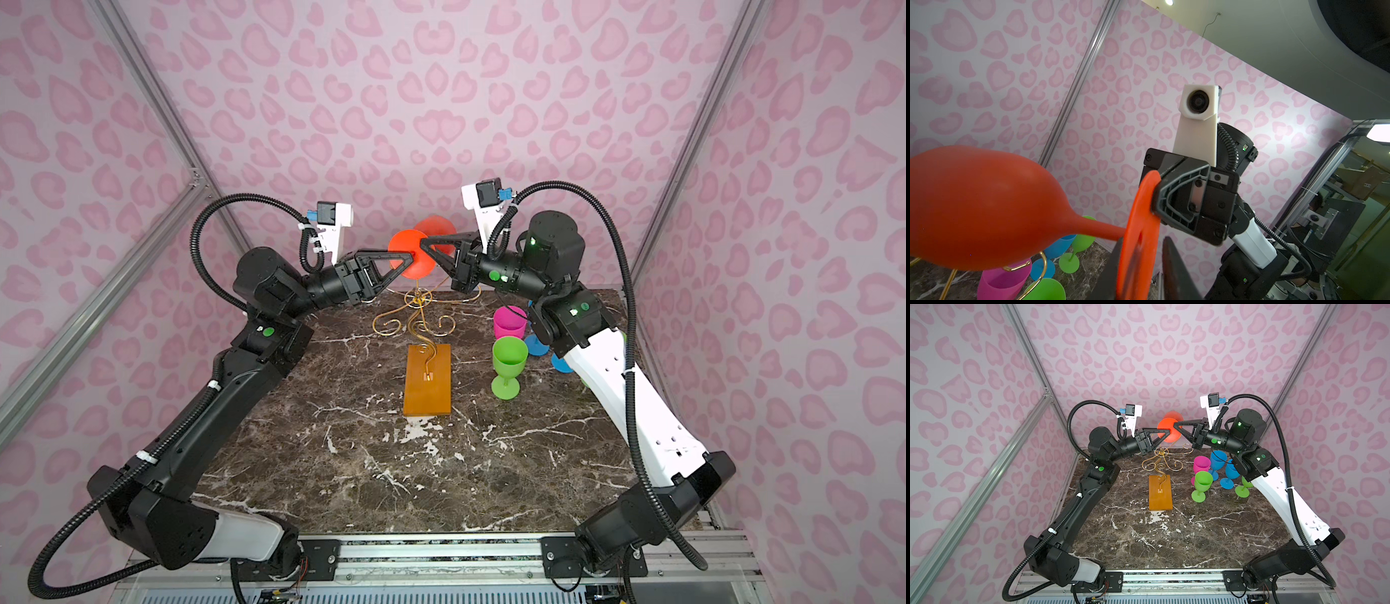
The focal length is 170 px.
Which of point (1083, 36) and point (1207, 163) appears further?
point (1083, 36)

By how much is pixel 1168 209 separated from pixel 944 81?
0.534m

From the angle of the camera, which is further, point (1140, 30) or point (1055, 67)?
point (1140, 30)

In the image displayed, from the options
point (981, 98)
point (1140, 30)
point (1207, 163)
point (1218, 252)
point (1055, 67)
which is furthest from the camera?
point (1218, 252)

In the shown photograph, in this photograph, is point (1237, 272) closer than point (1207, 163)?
No

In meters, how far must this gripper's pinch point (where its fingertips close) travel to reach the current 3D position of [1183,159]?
0.094

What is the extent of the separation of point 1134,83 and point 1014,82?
42.2 cm

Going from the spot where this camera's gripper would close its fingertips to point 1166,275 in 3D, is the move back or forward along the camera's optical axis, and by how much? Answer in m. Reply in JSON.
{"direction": "back", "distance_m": 0.023}

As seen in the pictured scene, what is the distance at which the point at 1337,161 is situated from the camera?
0.621 meters

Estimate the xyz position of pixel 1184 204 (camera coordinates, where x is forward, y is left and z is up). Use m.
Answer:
(0.156, -0.038, -0.047)

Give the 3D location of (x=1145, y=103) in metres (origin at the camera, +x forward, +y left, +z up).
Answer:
(0.737, -0.008, 0.190)

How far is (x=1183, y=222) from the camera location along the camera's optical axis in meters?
0.150

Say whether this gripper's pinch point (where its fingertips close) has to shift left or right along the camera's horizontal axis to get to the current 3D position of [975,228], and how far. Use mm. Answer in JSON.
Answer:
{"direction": "left", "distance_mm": 93}

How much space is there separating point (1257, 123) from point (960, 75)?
3.060 ft

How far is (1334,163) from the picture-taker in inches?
24.57

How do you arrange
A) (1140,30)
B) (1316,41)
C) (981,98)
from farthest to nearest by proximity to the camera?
(1316,41)
(1140,30)
(981,98)

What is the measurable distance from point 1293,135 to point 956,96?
41.94 inches

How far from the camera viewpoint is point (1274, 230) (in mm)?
682

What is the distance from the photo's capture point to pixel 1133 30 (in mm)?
700

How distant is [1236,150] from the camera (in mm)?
227

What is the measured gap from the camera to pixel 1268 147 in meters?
0.685

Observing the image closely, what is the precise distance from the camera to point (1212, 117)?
6.62 inches

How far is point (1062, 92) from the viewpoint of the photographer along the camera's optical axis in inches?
27.75

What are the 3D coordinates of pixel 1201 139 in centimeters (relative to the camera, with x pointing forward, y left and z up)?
(17.5, -6.1, 1.0)

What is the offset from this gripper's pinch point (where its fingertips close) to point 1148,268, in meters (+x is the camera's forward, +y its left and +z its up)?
(0.009, -0.004, -0.017)

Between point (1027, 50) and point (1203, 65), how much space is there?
0.616m
